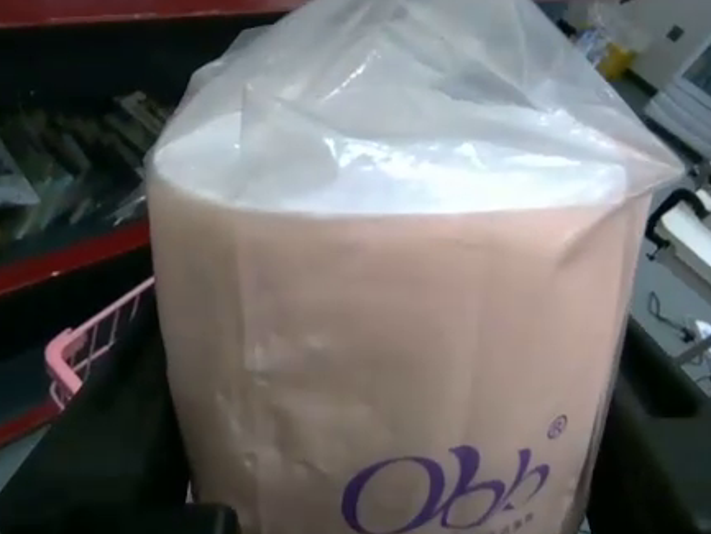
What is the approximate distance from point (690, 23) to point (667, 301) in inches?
90.19

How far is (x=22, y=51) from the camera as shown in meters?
0.84

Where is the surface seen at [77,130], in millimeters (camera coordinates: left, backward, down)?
(491, -925, -240)

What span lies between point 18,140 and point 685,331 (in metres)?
2.32

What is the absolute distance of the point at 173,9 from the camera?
2.106 feet

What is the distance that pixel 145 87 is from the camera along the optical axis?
3.478 feet

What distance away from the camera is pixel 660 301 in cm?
222.8

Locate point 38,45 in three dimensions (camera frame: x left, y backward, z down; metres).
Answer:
(0.517, -0.850, -0.361)

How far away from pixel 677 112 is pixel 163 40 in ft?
11.21

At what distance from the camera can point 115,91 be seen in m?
1.02

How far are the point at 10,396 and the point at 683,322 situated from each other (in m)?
2.31

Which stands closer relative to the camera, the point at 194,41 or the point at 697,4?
the point at 194,41

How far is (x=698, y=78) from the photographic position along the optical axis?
3.54 m

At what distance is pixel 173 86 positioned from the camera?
1102 mm

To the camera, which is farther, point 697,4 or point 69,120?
point 697,4

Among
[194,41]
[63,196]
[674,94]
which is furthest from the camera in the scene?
[674,94]

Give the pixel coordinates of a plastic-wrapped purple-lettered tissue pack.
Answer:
(398, 306)

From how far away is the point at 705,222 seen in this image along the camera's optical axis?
124.2cm
